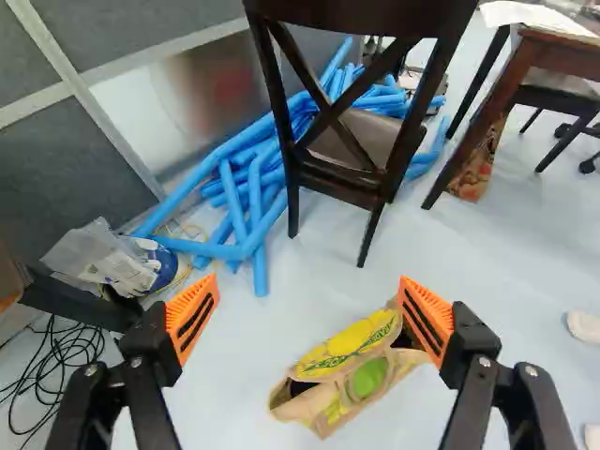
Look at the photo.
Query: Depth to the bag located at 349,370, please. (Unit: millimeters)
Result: Around 547 mm.
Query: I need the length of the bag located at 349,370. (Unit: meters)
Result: 0.341 m.
